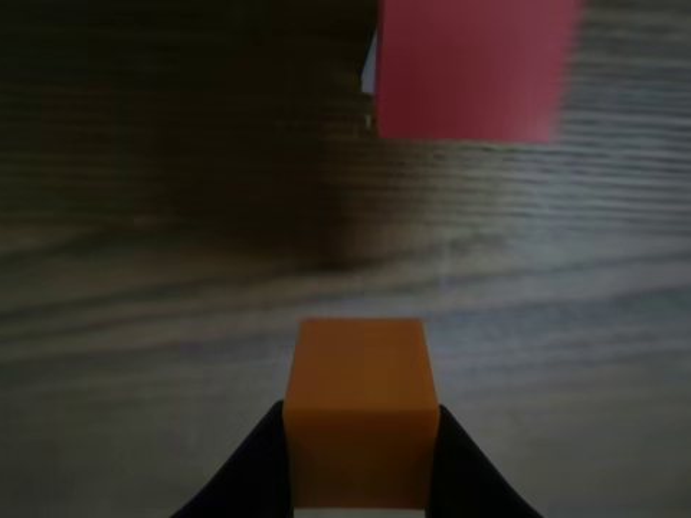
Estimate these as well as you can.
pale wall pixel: Not visible
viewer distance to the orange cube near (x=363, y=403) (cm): 7.8
